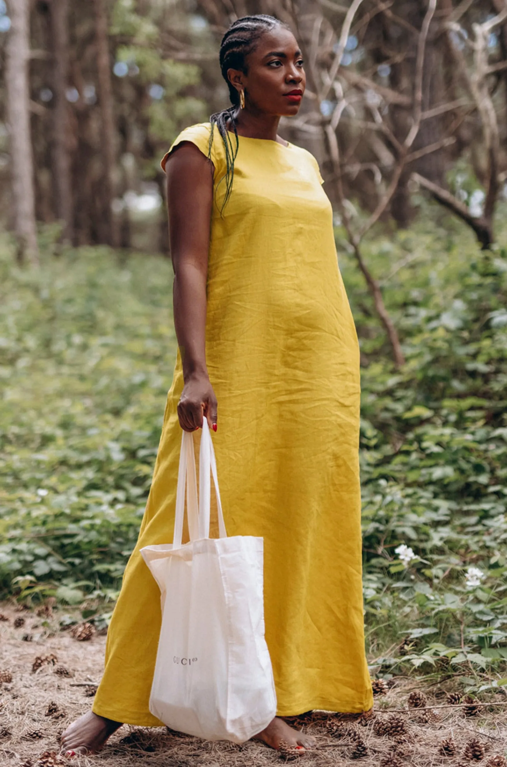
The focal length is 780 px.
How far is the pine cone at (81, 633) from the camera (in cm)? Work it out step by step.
Endpoints: (71, 631), (95, 631)
Physical size ≈ 10.0 cm
Size in pixels = 95 − 71 = 24 px
Depth = focal length × physical size / size in pixels = 780 × 10.0 / 24 = 325.0 cm
